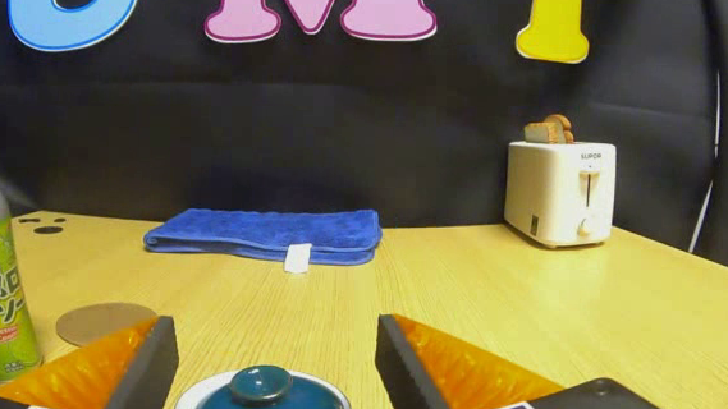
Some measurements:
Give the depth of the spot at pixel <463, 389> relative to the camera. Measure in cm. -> 10.6 cm.
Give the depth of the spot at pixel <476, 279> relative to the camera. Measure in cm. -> 49.2 cm.
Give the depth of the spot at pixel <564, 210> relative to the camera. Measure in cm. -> 55.6 cm.
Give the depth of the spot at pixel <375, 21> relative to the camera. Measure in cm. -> 58.8 cm.
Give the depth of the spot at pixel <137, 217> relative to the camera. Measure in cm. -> 69.3 cm.
